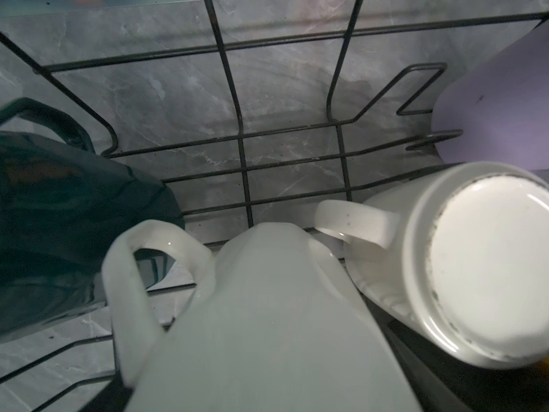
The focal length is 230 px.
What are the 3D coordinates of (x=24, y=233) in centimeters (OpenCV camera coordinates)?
(-7.6, 0.8, 7.1)

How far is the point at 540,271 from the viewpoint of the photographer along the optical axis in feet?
0.30

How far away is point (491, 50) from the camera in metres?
0.22

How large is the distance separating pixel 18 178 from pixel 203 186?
12.8 centimetres

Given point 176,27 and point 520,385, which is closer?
point 520,385

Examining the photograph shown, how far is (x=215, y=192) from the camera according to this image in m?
0.20

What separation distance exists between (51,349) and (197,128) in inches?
8.11

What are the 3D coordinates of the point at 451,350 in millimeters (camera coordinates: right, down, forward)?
(71, 54, 90)

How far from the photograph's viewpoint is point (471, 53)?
8.54 inches

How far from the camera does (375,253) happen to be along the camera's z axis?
4.46 inches

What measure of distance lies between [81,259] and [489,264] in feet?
0.52

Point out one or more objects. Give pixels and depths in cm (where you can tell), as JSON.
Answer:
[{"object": "dark green mug", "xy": [32, 232], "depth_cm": 7.3}, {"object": "white mug", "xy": [264, 321]}]

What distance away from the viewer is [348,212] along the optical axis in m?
0.11

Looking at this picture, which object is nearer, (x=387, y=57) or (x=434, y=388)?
(x=434, y=388)

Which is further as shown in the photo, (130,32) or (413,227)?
(130,32)

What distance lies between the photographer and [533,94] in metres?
0.12

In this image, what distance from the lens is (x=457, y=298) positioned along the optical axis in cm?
8.9

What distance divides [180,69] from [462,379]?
25.9 cm
